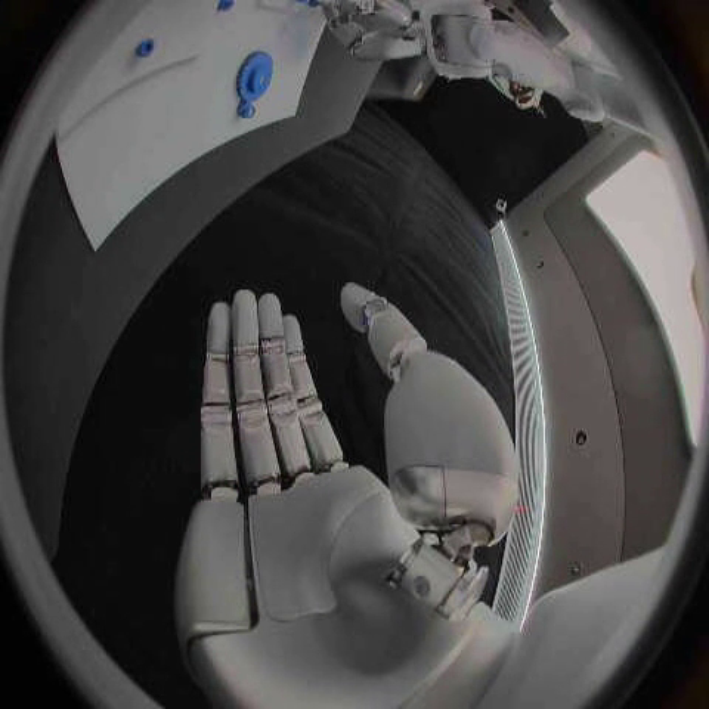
how much further is the spot at pixel [511, 220] than the spot at pixel [510, 380] from the cam
Options: 82.0 cm | 51.3 cm | 209.8 cm | 131.2 cm
51.3 cm
Let me know whether the spot at pixel [389, 288] is farther from the camera than 50 cm.
Options: Yes | No
Yes
Which of these two is further from the camera: the spot at pixel [507, 389], the spot at pixel [337, 189]?
Options: the spot at pixel [507, 389] | the spot at pixel [337, 189]
the spot at pixel [507, 389]
how far the spot at pixel [414, 237] from the spot at pixel [511, 220]
Options: 620.8 cm | 338.2 cm | 184.3 cm
184.3 cm
